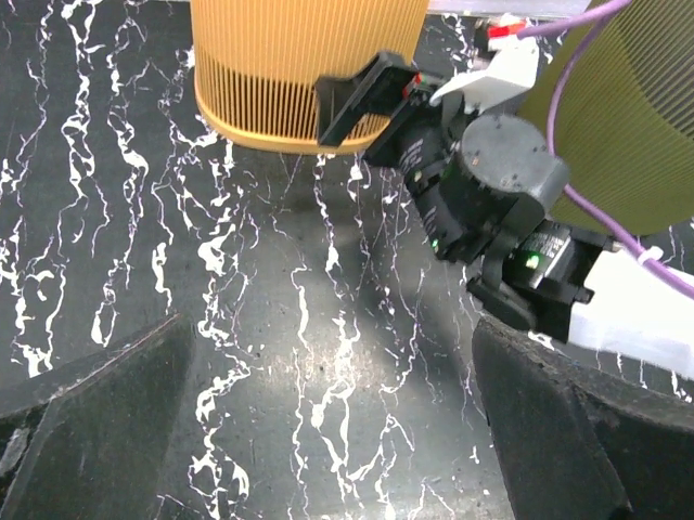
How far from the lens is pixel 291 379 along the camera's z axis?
455 mm

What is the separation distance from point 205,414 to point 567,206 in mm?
417

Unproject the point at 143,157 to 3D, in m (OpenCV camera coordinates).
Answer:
(-0.223, -0.112, 0.507)

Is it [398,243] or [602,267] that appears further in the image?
[398,243]

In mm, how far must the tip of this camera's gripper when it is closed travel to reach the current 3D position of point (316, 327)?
333

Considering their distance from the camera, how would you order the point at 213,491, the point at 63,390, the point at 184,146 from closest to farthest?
the point at 63,390
the point at 213,491
the point at 184,146

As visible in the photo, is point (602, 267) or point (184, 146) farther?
point (184, 146)

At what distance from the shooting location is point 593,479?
0.272 ft

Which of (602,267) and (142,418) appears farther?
(602,267)

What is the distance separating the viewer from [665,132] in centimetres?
39.2

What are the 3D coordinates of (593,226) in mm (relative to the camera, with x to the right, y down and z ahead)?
(253, -34, 485)

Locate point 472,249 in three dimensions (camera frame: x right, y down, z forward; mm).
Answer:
(94, -8, 355)

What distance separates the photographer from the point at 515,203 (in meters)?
0.29

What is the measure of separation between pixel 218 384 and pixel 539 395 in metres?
0.39

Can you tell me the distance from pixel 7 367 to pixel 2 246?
121mm

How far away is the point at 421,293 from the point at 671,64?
29.2cm

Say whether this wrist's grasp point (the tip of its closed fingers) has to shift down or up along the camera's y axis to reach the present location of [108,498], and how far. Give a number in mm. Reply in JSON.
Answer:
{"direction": "down", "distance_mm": 27}

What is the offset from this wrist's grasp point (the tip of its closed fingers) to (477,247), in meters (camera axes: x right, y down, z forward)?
(0.101, -0.029, 0.199)

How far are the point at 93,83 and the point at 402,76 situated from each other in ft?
1.25

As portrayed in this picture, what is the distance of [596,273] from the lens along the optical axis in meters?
0.32

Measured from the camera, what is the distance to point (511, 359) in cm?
11.9

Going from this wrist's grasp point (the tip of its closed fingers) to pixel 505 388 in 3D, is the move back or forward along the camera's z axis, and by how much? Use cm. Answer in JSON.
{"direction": "back", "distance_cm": 2.7}

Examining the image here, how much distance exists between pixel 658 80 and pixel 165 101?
488 millimetres

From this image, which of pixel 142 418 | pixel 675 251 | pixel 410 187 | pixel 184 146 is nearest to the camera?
pixel 142 418

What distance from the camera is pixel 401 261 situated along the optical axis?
518 mm

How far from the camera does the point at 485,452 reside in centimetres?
46.4

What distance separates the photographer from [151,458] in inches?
4.44
